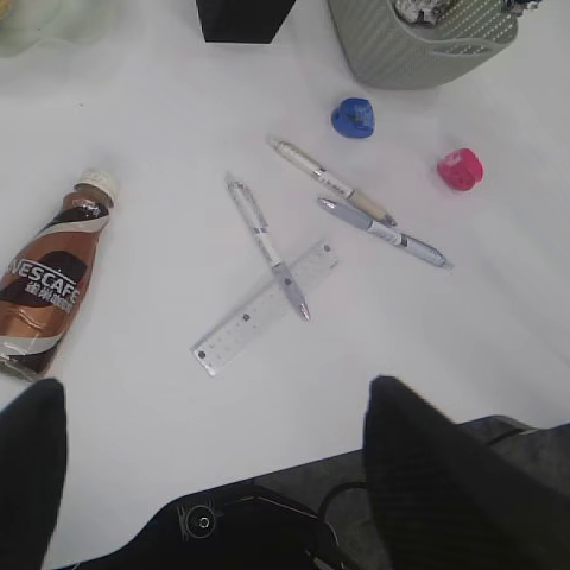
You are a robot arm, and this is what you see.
### Could you estimate how far the bottle at pixel column 19, row 331 is from the camera? Tell me briefly.
It's 38.4 centimetres away.

### How long is the bottle at pixel column 19, row 331 in reality? Tell me briefly.
Best guess, 16.3 centimetres.

### Determine the physical width of the bottle at pixel column 19, row 331. Tell me briefly.
Roughly 5.2 centimetres.

